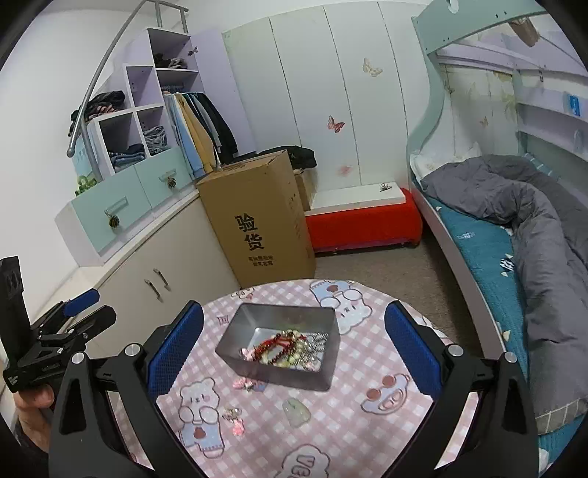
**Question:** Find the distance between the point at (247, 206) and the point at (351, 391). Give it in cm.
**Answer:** 97.8 cm.

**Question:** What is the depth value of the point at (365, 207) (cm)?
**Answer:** 139.1 cm.

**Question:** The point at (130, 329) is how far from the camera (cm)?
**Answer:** 63.5 cm.

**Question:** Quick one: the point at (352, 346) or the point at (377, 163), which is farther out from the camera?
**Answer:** The point at (377, 163).

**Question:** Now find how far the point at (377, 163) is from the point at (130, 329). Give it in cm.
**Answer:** 174.8 cm.

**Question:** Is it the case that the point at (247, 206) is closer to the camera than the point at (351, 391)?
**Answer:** No.

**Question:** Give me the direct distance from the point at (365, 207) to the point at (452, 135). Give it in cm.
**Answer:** 90.9 cm.

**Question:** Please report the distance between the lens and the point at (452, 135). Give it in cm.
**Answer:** 123.1 cm.

